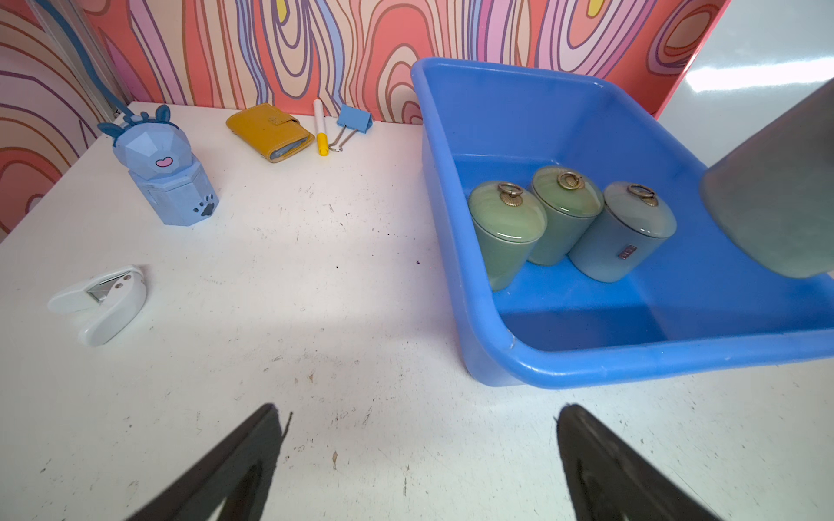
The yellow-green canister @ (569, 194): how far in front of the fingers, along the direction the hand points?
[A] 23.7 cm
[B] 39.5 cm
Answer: A
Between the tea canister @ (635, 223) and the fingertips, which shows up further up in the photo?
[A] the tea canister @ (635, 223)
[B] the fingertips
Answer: A
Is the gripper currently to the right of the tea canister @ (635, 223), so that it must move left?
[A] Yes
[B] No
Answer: B
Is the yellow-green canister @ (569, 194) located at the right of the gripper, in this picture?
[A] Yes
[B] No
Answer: A
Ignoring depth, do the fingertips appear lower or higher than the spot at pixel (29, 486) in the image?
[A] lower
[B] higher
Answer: B
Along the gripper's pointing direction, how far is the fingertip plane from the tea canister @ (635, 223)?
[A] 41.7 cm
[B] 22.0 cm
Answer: B
